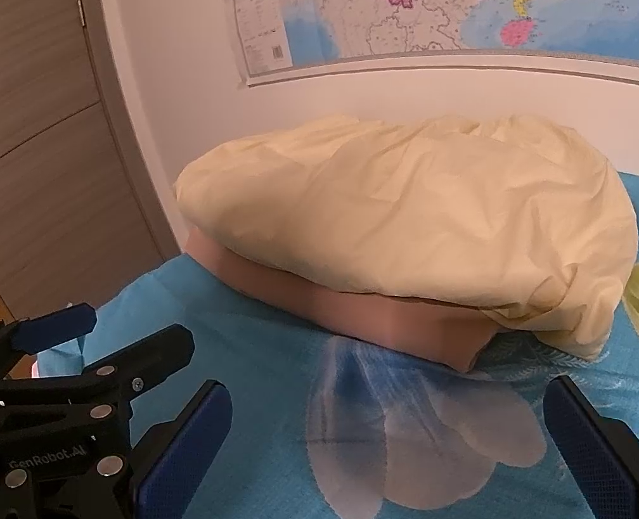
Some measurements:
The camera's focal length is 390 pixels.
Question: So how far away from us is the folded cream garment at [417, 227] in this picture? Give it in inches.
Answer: approximately 8.6 in

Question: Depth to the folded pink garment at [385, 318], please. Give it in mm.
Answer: approximately 233 mm

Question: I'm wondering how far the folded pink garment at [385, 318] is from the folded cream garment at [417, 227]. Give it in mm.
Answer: approximately 59 mm

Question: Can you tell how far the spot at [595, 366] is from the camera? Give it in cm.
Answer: approximately 18.4 cm

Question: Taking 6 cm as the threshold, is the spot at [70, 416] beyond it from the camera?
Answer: yes

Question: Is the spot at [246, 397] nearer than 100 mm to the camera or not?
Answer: no

